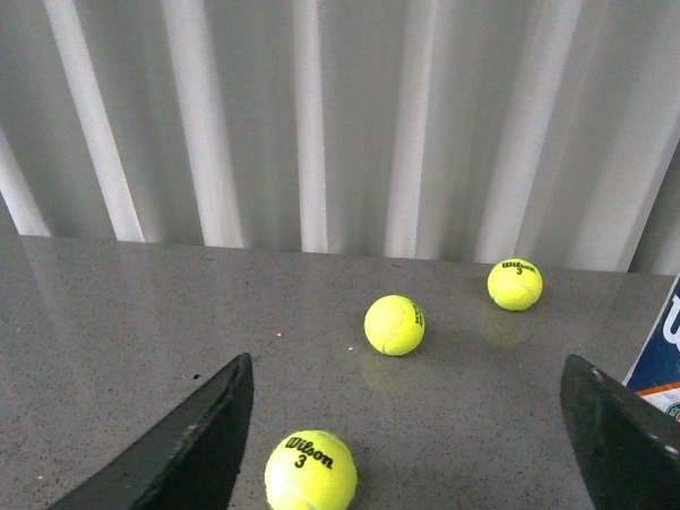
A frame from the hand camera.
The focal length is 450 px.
1. How much do I need to move up or down, in my own frame, to center the gripper on the Wilson ball near [310, 478]? Answer in a sentence.
I'd say 8.2 inches down.
2. Does reaching the Wilson ball near [310, 478] mean moving the hand left or right? Tell me briefly.
Looks like left.
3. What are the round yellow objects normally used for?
They are normally hit with rackets in games of tennis.
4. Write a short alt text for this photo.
Three yellow tennis balls sit on a dark speckled surface in front of a pale curtain, with gripper fingers at the edges.
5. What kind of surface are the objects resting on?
A dark grey, speckled, slightly shiny surface
